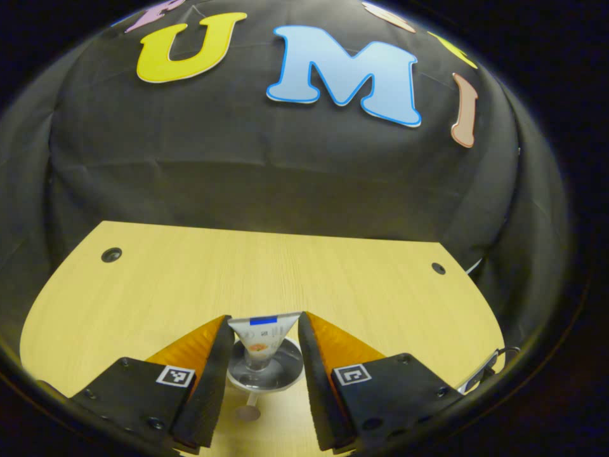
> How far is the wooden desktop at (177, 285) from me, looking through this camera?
30.2 cm
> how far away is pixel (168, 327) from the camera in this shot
22.2 cm
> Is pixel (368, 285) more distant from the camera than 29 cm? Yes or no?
yes
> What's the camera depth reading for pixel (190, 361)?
6.7 cm
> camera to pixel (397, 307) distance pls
37.0 cm
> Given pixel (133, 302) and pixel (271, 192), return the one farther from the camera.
pixel (271, 192)
